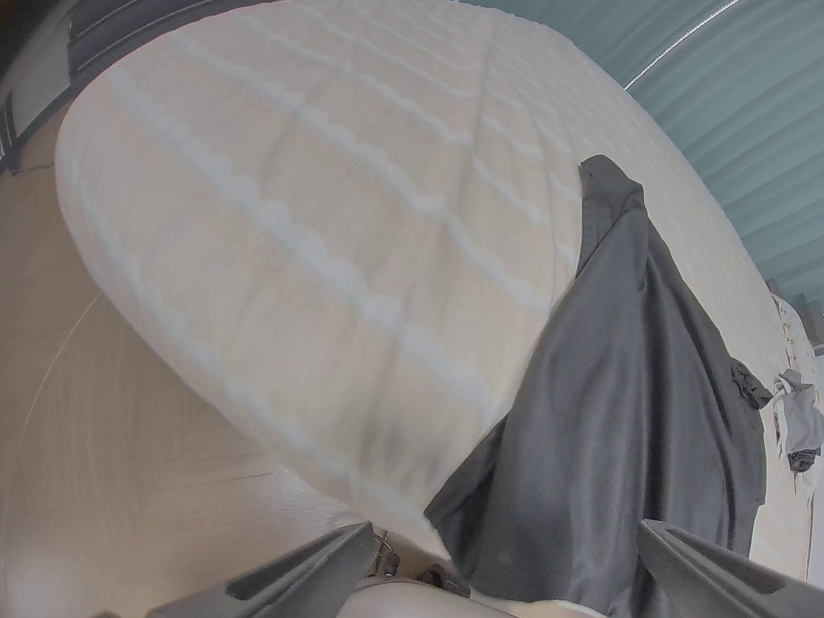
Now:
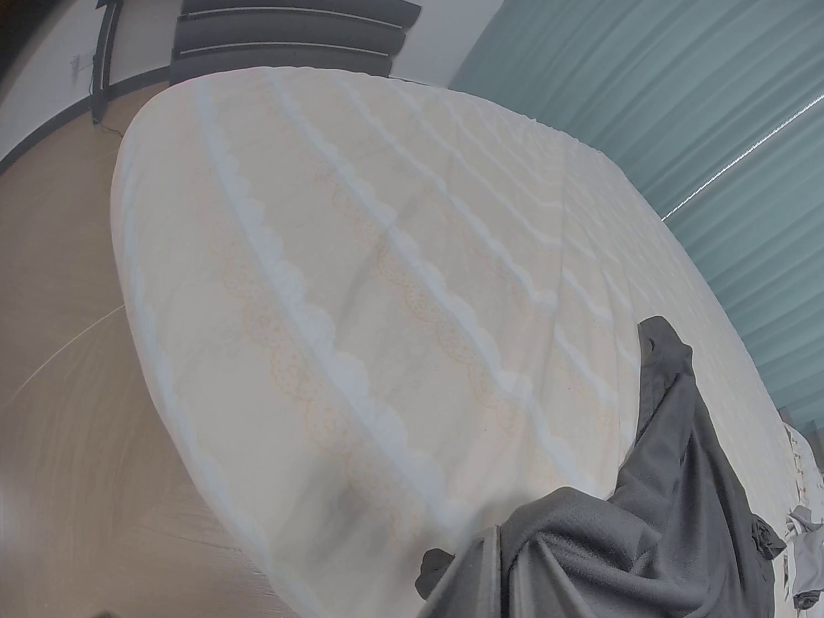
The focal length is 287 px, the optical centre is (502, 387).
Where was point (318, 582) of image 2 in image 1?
[264, 391]
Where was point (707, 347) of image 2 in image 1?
[671, 199]
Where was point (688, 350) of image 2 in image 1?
[637, 186]
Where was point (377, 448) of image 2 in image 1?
[301, 263]
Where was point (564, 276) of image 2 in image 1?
[485, 122]
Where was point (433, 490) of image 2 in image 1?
[355, 290]
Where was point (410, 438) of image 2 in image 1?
[330, 252]
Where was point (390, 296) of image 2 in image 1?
[304, 154]
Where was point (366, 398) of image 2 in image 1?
[289, 228]
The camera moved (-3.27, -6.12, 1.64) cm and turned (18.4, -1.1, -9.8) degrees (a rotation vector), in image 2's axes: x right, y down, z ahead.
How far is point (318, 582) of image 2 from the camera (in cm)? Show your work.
Match in image 1: (264, 391)
Lens distortion: too large to triangulate
Depth by eye ≈ 9.0 cm
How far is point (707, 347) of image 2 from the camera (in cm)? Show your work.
Match in image 1: (671, 199)
Lens distortion: too large to triangulate
Depth by eye ≈ 50.4 cm
